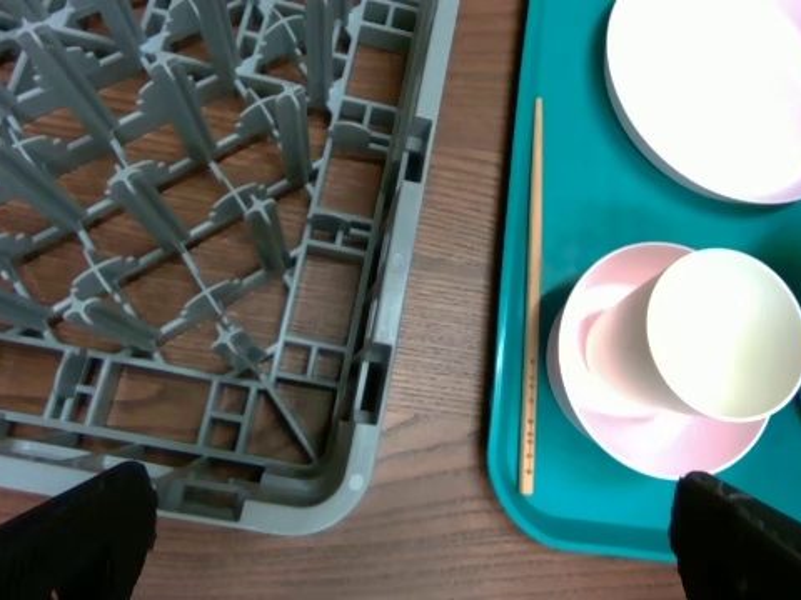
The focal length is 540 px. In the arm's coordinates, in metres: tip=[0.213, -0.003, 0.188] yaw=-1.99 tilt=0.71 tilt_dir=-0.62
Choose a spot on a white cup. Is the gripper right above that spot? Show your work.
White cup: pixel (698, 344)
Where the gripper would land: (366, 461)
Gap right in the picture ≈ 0.142 m
Gap up in the picture ≈ 0.048 m
Picture right, in the arm's axes = (cos(yaw), sin(yaw)) = (cos(-1.99), sin(-1.99)) = (-0.407, -0.913)
Picture up, in the arm's axes = (-sin(yaw), cos(yaw)) = (0.913, -0.407)
Move = gap right * picture right + gap up * picture up = 0.142 * (-0.407, -0.913) + 0.048 * (0.913, -0.407) = (-0.014, -0.149) m
Goal = tip + move = (0.213, -0.003) + (-0.014, -0.149) = (0.199, -0.152) m
Distance to move = sqrt((-0.014)^2 + (-0.149)^2) = 0.150 m
Lined up (within 0.02 m)? 0.150 >= 0.02, so no
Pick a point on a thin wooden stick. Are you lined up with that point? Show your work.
Thin wooden stick: pixel (531, 372)
Where the gripper would land: (366, 461)
Gap right in the picture ≈ 0.099 m
Gap up in the picture ≈ 0.043 m
Picture right, in the arm's axes = (cos(yaw), sin(yaw)) = (cos(-1.99), sin(-1.99)) = (-0.407, -0.913)
Picture up, in the arm's axes = (-sin(yaw), cos(yaw)) = (0.913, -0.407)
Move = gap right * picture right + gap up * picture up = 0.099 * (-0.407, -0.913) + 0.043 * (0.913, -0.407) = (-0.001, -0.108) m
Goal = tip + move = (0.213, -0.003) + (-0.001, -0.108) = (0.212, -0.111) m
Distance to move = sqrt((-0.001)^2 + (-0.108)^2) = 0.108 m
Lined up (within 0.02 m)? 0.108 >= 0.02, so no
